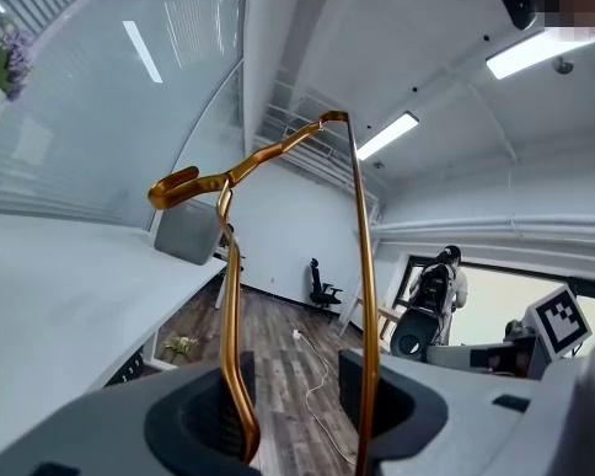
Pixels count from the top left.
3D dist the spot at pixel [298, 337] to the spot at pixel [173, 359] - 1.55 metres
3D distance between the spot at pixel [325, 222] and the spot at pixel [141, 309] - 4.00 metres
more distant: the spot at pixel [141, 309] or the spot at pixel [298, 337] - The spot at pixel [298, 337]
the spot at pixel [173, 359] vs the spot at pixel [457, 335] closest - The spot at pixel [173, 359]
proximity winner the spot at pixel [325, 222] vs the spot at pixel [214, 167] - The spot at pixel [214, 167]
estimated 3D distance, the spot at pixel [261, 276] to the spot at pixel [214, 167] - 2.30 metres
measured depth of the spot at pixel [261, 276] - 3.64 metres
